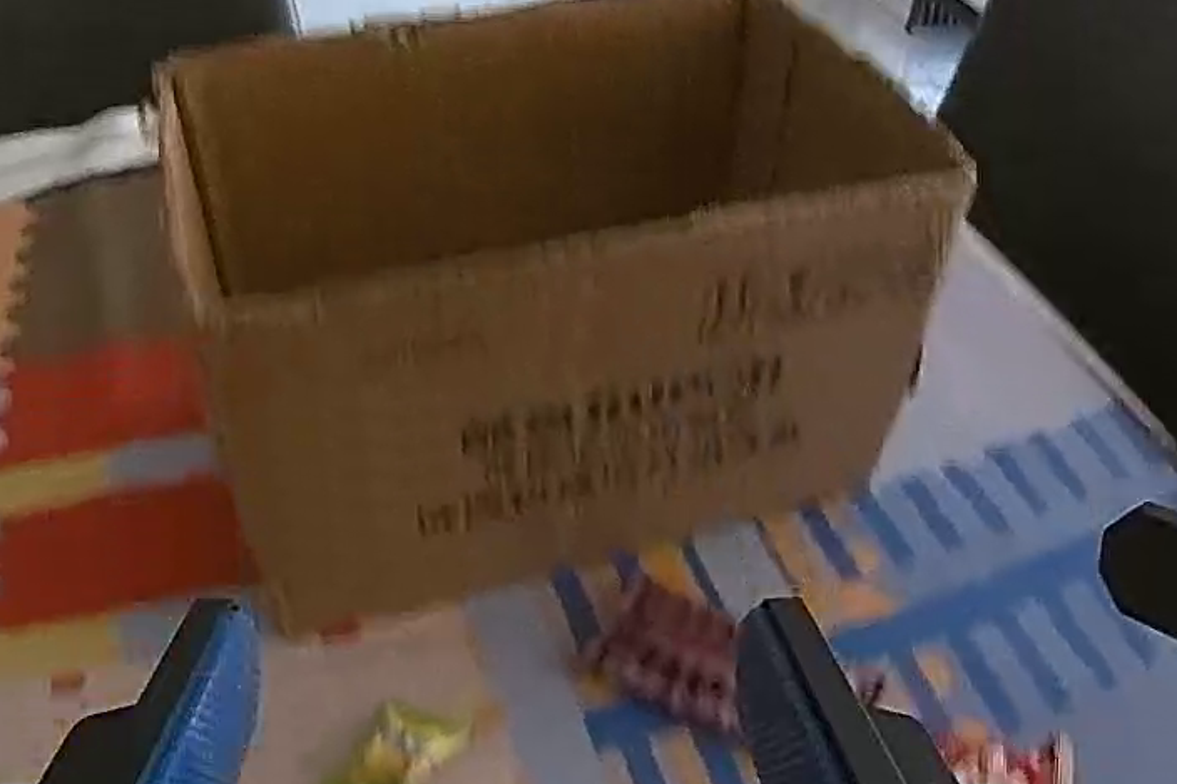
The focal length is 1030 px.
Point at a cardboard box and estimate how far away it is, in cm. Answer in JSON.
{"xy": [560, 293], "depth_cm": 26.4}
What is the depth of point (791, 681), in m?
0.097
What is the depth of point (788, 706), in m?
0.095
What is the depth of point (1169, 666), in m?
0.309
